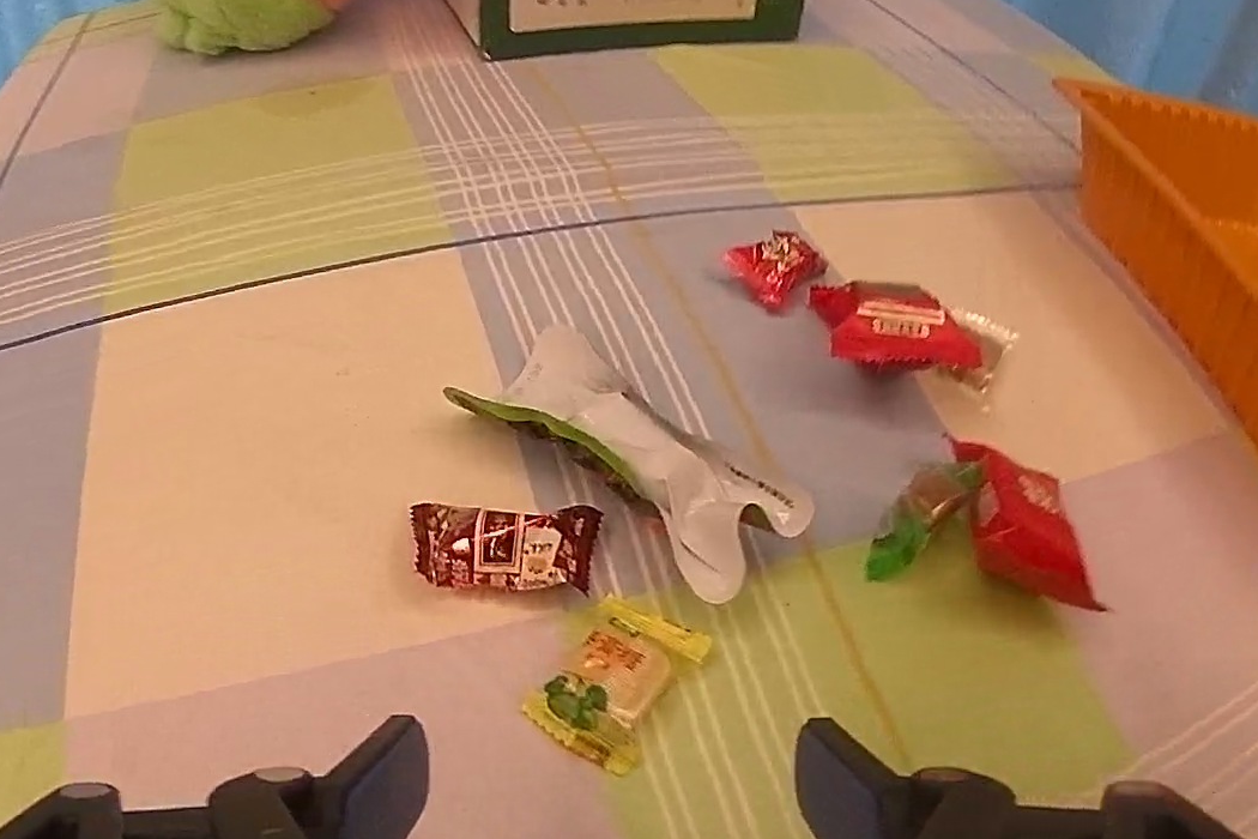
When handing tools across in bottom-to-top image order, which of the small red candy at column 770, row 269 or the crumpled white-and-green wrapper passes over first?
the crumpled white-and-green wrapper

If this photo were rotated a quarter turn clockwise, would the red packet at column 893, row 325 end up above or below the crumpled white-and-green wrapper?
below

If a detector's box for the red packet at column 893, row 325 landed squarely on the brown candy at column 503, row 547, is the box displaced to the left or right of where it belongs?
left

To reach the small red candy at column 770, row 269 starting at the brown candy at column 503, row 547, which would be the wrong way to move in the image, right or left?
left

